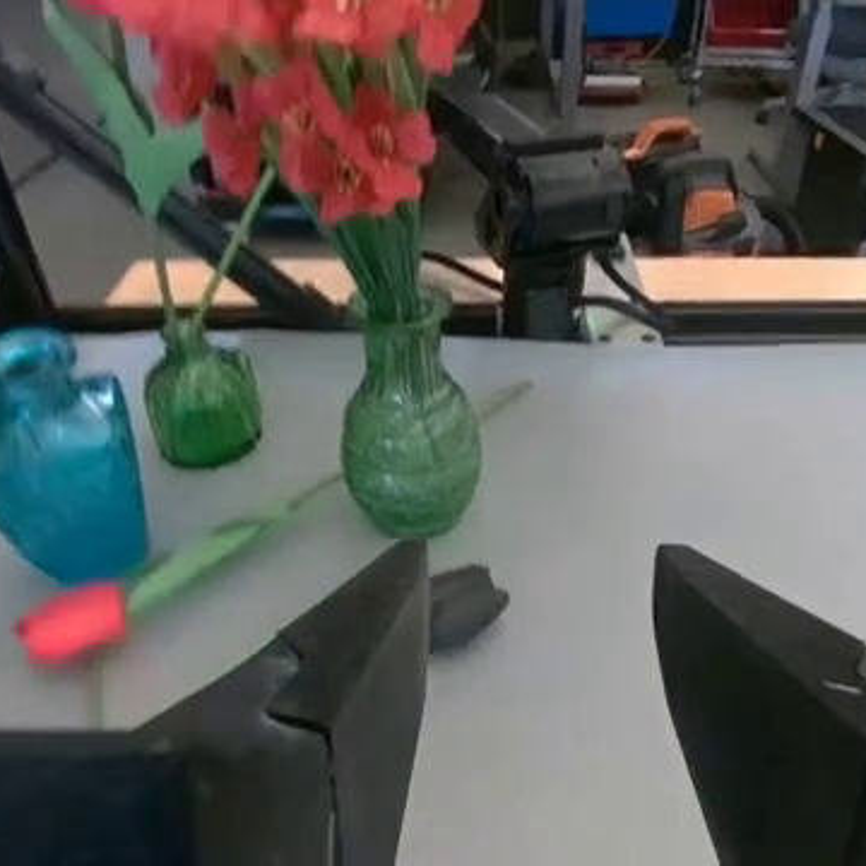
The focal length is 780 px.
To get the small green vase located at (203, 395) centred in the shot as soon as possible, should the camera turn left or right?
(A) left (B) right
(A)
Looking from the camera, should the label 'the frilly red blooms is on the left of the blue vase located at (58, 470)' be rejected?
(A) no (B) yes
(B)
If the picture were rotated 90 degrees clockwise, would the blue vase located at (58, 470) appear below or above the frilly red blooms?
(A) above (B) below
(A)
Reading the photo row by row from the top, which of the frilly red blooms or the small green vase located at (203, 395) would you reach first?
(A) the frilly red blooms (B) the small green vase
(A)
